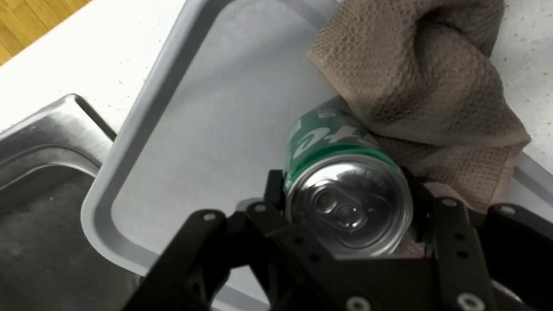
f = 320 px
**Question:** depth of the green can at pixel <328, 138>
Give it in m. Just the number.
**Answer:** 0.152

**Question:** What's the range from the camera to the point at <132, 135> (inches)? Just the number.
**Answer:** 9.9

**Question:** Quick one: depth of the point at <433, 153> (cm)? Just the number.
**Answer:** 23.7

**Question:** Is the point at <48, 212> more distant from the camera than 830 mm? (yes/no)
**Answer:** no

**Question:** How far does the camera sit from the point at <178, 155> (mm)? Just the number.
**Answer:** 276

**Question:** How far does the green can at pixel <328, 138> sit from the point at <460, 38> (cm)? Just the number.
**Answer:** 10.4

